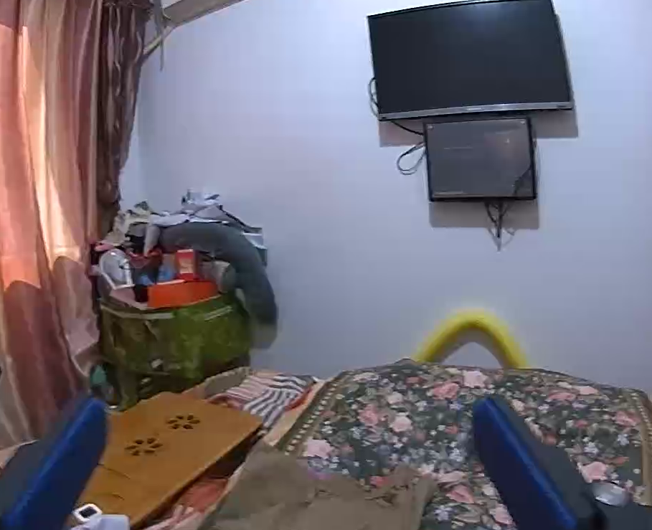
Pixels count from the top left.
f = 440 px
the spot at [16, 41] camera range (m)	1.447
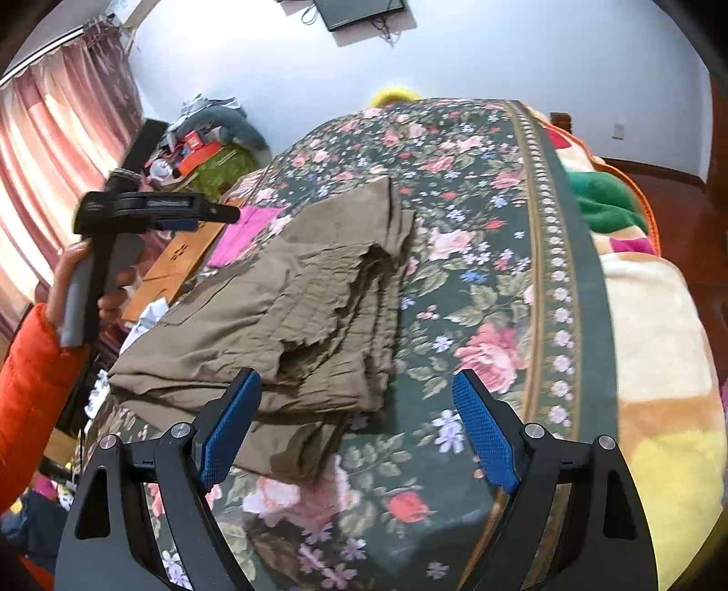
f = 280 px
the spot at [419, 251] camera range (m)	0.305
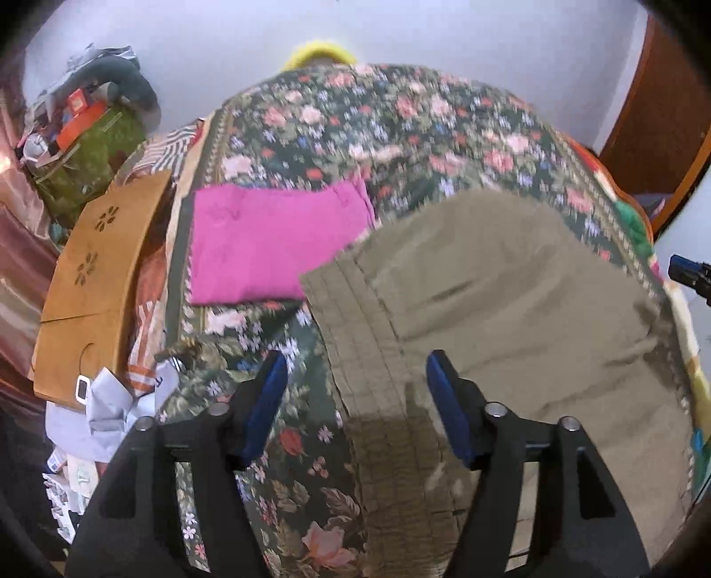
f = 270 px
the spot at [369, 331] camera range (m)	0.193
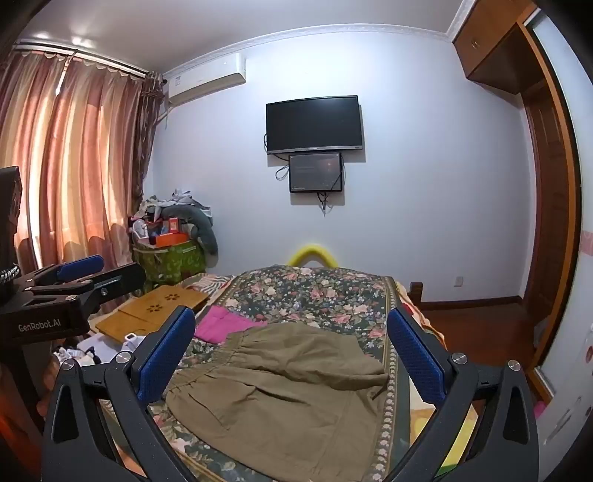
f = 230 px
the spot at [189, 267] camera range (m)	1.788
